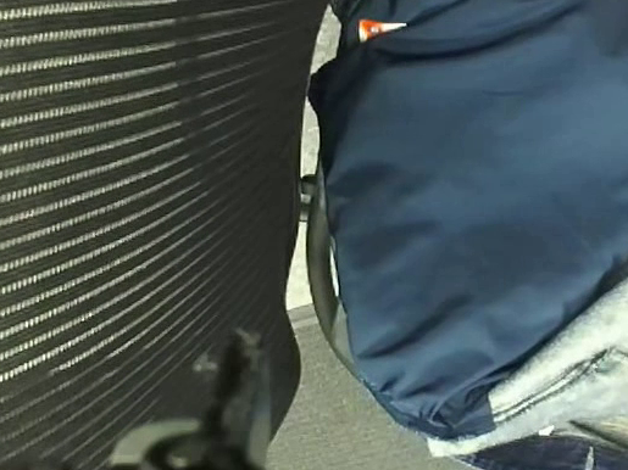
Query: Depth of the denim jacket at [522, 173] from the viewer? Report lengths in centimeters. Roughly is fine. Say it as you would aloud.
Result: sixty-seven centimetres
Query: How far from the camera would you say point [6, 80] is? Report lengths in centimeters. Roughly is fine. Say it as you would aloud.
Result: thirty-two centimetres
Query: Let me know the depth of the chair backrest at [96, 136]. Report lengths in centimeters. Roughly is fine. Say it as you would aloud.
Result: forty centimetres
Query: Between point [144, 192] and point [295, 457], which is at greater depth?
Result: point [295, 457]
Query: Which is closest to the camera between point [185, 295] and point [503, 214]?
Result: point [185, 295]
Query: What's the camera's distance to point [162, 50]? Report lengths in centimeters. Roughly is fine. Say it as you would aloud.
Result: forty-two centimetres
